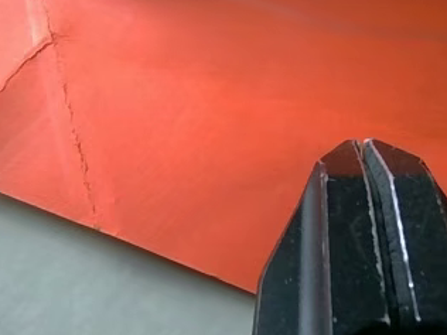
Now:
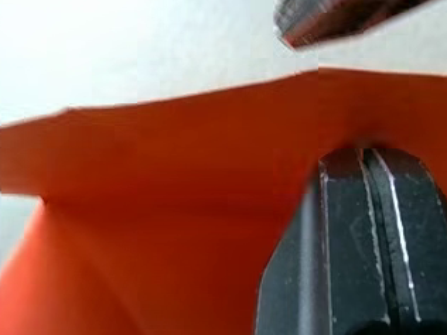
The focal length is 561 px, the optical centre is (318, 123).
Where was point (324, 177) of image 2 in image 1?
on the gripper
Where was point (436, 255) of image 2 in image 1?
on the gripper
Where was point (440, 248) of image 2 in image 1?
on the gripper
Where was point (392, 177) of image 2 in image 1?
on the gripper
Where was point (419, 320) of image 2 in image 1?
on the gripper
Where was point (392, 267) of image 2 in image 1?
on the gripper
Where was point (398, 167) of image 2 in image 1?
on the gripper
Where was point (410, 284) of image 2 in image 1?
on the gripper
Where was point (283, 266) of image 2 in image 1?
on the gripper
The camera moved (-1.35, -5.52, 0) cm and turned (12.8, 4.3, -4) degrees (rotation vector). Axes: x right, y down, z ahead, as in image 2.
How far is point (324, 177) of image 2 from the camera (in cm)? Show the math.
Same point in image 1: it moves with the camera, so can't triangulate
Depth ≈ 7.4 cm
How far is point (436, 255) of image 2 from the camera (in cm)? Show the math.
Same point in image 1: it moves with the camera, so can't triangulate
Depth ≈ 6.4 cm
